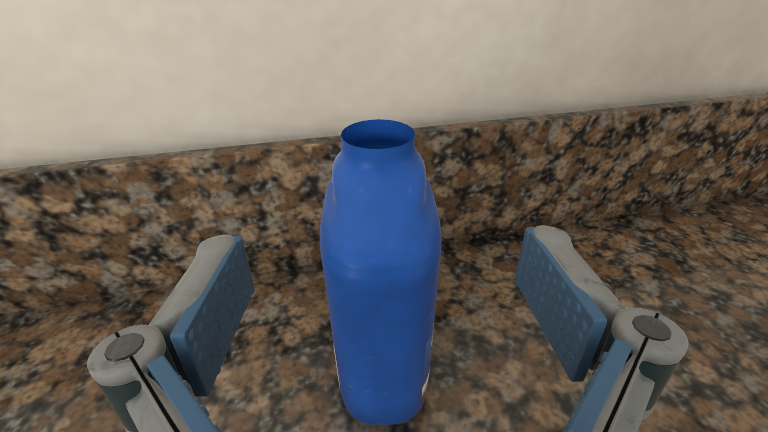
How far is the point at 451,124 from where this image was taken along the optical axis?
46.7 centimetres

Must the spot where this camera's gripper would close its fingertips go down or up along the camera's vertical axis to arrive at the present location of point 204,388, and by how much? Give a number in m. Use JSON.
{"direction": "down", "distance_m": 0.031}

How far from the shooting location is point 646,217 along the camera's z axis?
60.9 cm

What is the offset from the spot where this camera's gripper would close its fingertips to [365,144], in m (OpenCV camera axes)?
(-0.016, -0.073, 0.171)

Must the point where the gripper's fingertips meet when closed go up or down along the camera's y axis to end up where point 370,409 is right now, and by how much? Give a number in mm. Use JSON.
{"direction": "down", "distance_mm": 153}

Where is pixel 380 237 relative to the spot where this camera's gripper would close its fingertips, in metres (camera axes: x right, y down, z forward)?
(-0.003, -0.001, 0.104)

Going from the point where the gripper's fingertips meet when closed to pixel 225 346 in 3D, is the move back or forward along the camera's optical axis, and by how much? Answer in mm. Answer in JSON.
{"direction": "back", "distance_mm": 23}

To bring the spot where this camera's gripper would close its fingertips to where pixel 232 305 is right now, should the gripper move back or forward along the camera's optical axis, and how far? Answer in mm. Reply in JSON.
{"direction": "back", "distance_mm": 18}

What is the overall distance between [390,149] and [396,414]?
0.770 ft

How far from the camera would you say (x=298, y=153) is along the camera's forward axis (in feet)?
1.40

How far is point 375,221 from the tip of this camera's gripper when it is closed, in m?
0.11

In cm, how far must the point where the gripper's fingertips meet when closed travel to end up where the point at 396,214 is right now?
11.1

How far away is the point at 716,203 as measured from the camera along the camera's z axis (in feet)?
2.10

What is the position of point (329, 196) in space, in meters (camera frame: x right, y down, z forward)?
(-0.041, -0.015, 0.283)

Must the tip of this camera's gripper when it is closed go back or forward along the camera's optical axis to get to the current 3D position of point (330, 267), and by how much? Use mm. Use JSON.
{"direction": "forward", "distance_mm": 112}

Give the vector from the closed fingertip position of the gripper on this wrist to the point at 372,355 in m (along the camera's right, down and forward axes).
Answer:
(-0.009, 0.089, 0.146)

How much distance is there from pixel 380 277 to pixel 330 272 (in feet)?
0.12

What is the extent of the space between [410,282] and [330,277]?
54 millimetres

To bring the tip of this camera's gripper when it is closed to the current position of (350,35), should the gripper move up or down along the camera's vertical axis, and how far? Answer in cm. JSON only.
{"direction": "up", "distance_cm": 20.1}

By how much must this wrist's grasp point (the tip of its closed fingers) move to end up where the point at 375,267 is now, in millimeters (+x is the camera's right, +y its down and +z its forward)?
(-6, 17, 100)
